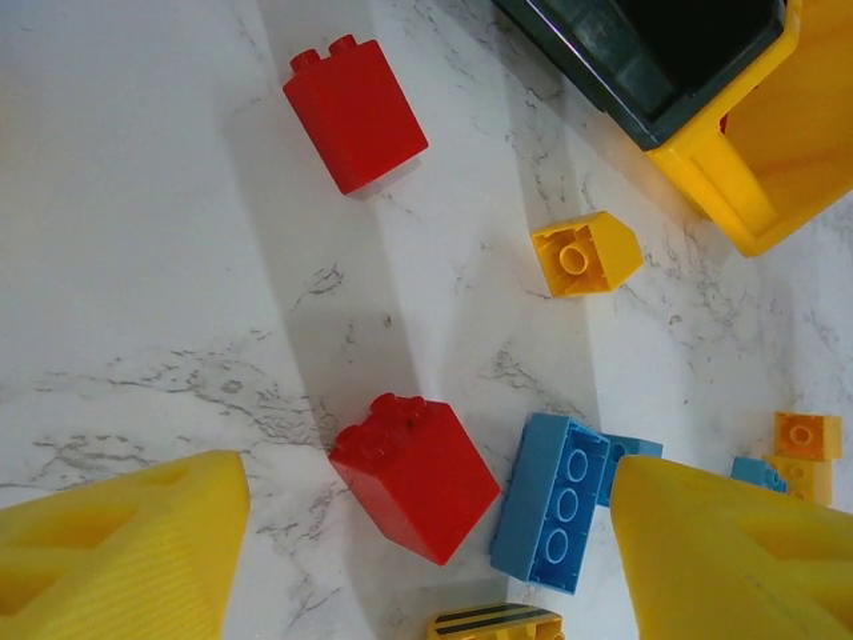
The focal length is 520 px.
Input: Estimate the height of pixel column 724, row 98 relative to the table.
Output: 56 millimeters
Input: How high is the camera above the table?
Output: 155 millimeters
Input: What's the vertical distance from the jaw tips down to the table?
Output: 78 millimeters
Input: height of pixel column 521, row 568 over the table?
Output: 20 millimeters
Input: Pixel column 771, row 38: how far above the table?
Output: 75 millimeters
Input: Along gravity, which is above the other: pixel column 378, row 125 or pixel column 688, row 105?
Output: pixel column 688, row 105
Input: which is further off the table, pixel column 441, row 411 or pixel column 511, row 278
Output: pixel column 441, row 411
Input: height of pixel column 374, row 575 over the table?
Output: 0 millimeters
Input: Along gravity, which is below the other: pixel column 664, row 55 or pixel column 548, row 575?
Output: pixel column 548, row 575
